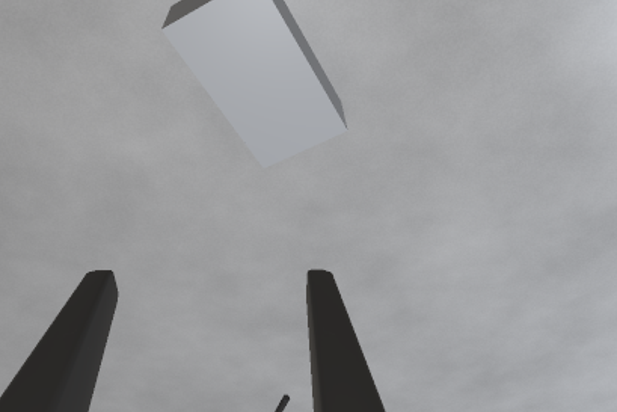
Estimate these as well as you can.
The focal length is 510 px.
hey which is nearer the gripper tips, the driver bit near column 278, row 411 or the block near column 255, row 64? block
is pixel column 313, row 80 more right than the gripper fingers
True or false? true
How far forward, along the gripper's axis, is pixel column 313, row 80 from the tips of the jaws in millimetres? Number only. 82
